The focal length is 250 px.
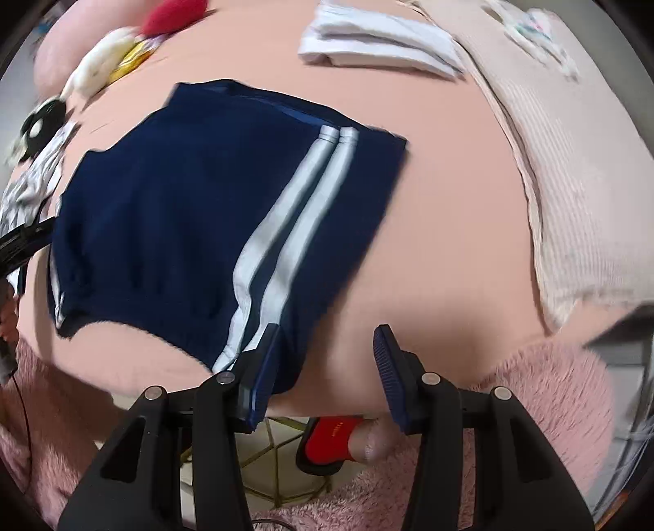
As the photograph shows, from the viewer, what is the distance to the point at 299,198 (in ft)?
0.484

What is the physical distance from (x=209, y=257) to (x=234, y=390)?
8.8 centimetres

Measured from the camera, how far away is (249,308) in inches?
5.19

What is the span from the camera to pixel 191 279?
13.4cm

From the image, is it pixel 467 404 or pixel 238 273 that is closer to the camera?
pixel 467 404

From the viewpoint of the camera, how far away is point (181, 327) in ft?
0.428

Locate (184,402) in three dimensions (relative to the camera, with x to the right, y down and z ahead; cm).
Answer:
(-4.7, 4.4, 6.6)

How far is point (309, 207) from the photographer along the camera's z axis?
0.482 feet

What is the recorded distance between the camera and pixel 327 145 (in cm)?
15.6

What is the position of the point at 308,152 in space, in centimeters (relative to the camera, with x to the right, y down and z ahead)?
(-1.1, -7.8, 15.5)

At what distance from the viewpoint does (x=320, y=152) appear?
0.155 m

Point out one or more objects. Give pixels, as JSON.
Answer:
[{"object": "shorts", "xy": [196, 213]}]

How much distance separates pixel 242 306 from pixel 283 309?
0.078ft

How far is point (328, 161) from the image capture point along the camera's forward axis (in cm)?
15.4

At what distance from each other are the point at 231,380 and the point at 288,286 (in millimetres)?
67

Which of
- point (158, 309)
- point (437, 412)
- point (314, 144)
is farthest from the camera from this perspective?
point (314, 144)

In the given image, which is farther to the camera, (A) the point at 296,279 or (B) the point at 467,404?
(A) the point at 296,279

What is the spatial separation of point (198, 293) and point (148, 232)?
0.055m
